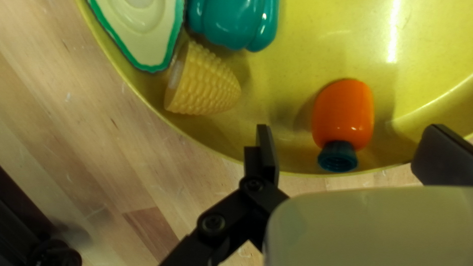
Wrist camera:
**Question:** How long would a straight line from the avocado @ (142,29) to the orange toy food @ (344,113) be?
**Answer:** 11.4 cm.

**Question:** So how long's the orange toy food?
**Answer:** 5.4 cm.

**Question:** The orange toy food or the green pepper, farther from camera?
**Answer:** The orange toy food.

